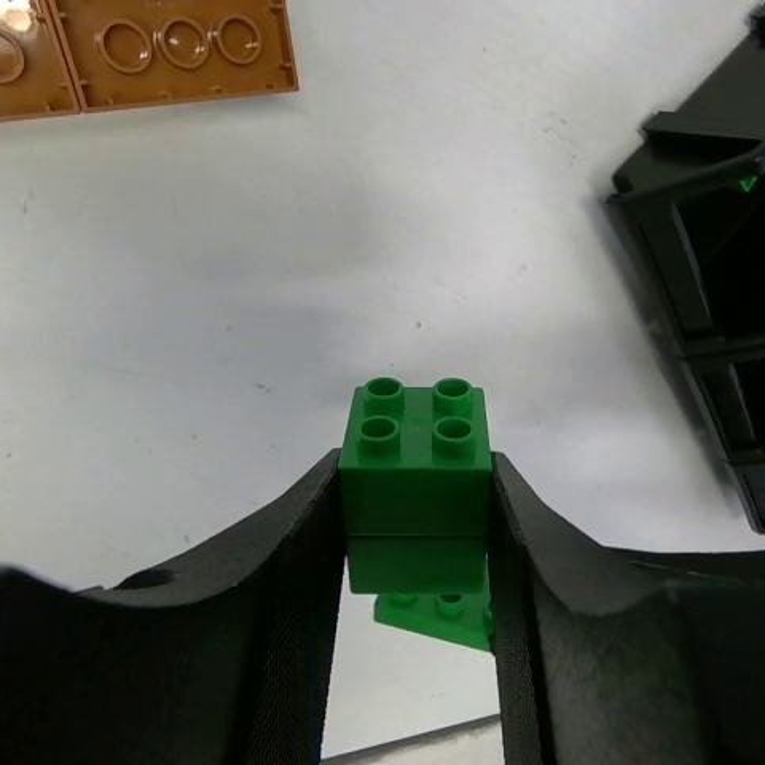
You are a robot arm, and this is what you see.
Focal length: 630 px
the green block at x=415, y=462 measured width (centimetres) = 3.1
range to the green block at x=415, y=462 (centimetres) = 12.7
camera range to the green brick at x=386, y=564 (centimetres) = 13.8
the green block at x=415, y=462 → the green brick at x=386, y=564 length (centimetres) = 2.7
